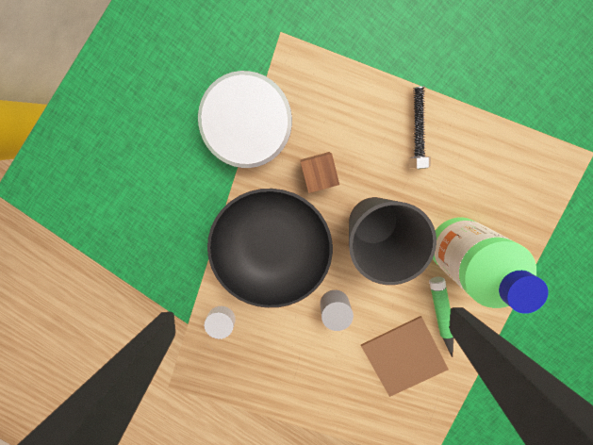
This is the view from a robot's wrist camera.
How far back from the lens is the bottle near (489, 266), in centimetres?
As far as I can tell, the bottle near (489, 266) is 31.1 cm from the camera.

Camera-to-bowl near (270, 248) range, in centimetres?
The image puts the bowl near (270, 248) at a depth of 40.9 cm.

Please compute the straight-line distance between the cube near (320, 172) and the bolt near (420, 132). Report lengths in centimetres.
In the real scene, the cube near (320, 172) and the bolt near (420, 132) are separated by 10.4 cm, point to point.

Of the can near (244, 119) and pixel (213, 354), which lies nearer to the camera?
When the can near (244, 119) and pixel (213, 354) are compared by distance to the camera, the closer is the can near (244, 119).

